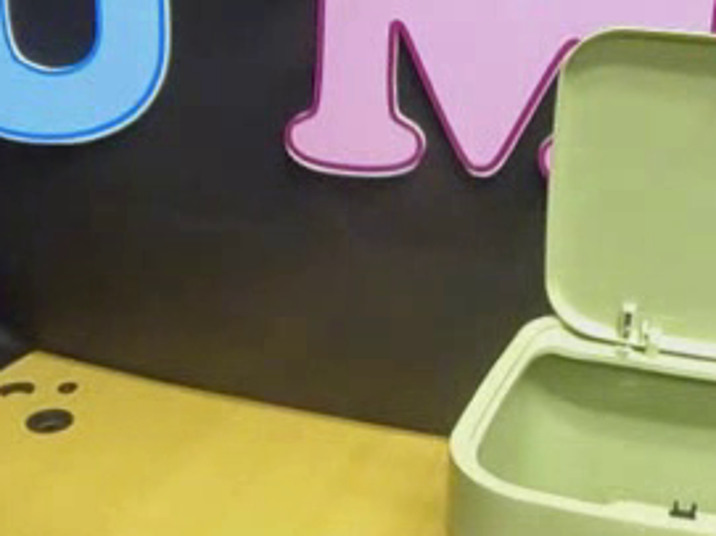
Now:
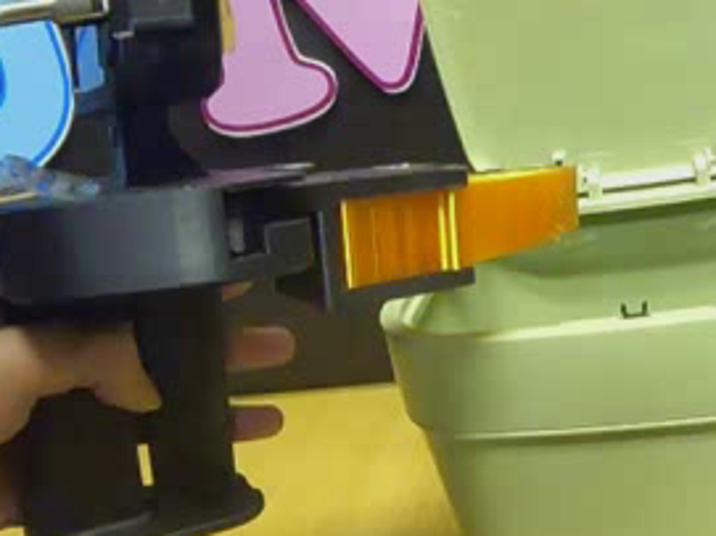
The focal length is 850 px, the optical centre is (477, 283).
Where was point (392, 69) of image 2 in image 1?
[483, 155]
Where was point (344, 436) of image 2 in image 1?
[322, 467]
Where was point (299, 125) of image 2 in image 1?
[376, 177]
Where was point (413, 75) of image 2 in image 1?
[501, 168]
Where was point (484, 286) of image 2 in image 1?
[523, 407]
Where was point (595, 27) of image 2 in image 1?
[705, 202]
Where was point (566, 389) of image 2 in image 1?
out of view
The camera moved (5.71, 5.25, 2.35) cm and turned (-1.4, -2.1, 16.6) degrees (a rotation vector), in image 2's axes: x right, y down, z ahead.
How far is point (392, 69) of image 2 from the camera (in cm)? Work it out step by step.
Match in image 1: (483, 155)
Lens distortion: too large to triangulate
Depth by eye ≈ 61.2 cm
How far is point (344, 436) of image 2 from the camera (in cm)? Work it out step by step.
Match in image 1: (322, 467)
Lens distortion: too large to triangulate
Depth by eye ≈ 74.3 cm
